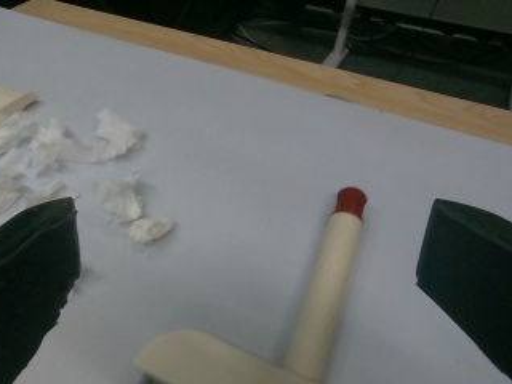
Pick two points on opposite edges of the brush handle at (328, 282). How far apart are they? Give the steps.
Actual size ≈ 2.0 cm
Edge pixels: (312, 278), (344, 287)
Size in pixels = √((344 - 312)² + (287 - 278)²) = 33 px
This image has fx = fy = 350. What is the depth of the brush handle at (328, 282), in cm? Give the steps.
Depth = focal length · actual size / size in pixels = 350 · 2.0 / 33 = 21.2 cm
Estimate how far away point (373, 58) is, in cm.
162.6
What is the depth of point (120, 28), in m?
0.519
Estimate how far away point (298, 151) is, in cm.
31.4
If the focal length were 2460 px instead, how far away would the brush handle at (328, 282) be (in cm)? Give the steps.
Depth = focal length · actual size / size in pixels = 2460 · 2.0 / 33 = 149.1 cm
